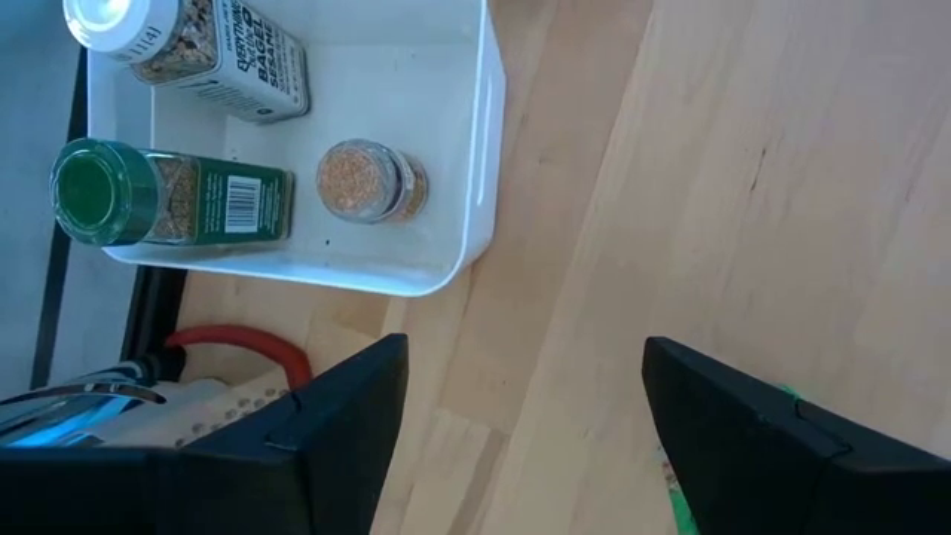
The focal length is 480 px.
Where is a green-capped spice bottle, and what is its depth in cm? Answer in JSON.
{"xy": [134, 195], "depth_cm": 19.3}
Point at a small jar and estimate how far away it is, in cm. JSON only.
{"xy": [372, 179], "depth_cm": 21.9}
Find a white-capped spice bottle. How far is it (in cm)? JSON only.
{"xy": [202, 46], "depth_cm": 21.0}
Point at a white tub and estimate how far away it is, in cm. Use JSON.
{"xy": [404, 60], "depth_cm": 27.3}
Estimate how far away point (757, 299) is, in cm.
24.1
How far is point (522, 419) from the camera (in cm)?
27.4
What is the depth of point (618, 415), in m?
0.261
